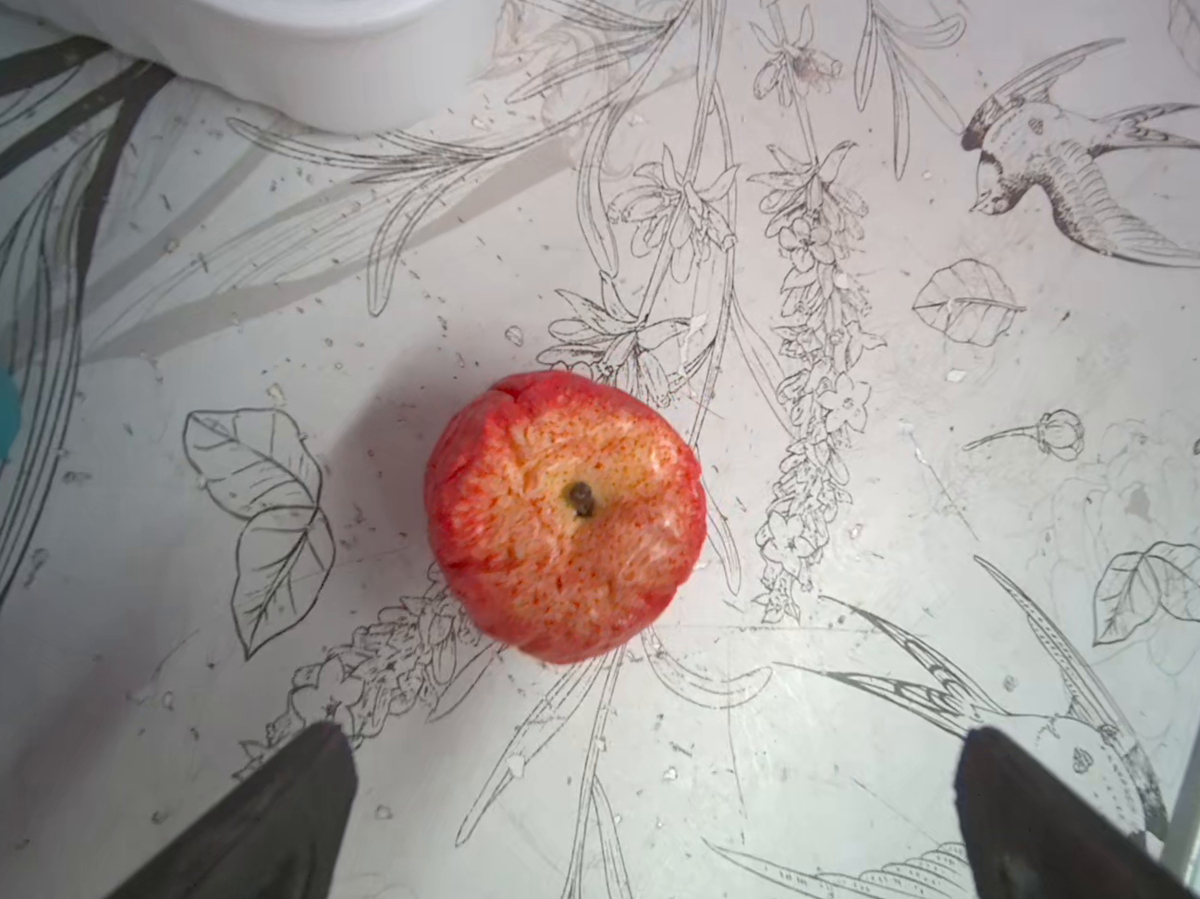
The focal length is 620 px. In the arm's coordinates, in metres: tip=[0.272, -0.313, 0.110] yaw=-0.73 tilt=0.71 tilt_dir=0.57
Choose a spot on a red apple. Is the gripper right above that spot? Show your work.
Red apple: pixel (561, 480)
Going straight down, the gripper lands at: (587, 657)
Gap right in the picture ≈ -0.014 m
Gap up in the picture ≈ 0.044 m
Picture right, in the arm's axes = (cos(yaw), sin(yaw)) = (cos(-0.73), sin(-0.73)) = (0.745, -0.667)
Picture up, in the arm's axes = (-sin(yaw), cos(yaw)) = (0.667, 0.745)
Move = gap right * picture right + gap up * picture up = -0.014 * (0.745, -0.667) + 0.044 * (0.667, 0.745) = (0.019, 0.042) m
Goal = tip + move = (0.272, -0.313) + (0.019, 0.042) = (0.291, -0.271) m
Length of the move = sqrt(0.019^2 + 0.042^2) = 0.046 m
Lined up (within 0.02 m)? 0.046 >= 0.02, so no
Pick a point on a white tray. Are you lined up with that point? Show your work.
White tray: pixel (272, 11)
Going straight down, the gripper lands at: (587, 657)
Gap right in the picture ≈ -0.078 m
Gap up in the picture ≈ 0.137 m
Picture right, in the arm's axes = (cos(yaw), sin(yaw)) = (cos(-0.73), sin(-0.73)) = (0.745, -0.667)
Picture up, in the arm's axes = (-sin(yaw), cos(yaw)) = (0.667, 0.745)
Move = gap right * picture right + gap up * picture up = -0.078 * (0.745, -0.667) + 0.137 * (0.667, 0.745) = (0.033, 0.154) m
Goal = tip + move = (0.272, -0.313) + (0.033, 0.154) = (0.305, -0.159) m
Length of the move = sqrt(0.033^2 + 0.154^2) = 0.157 m
Lined up (within 0.02 m)? 0.157 >= 0.02, so no
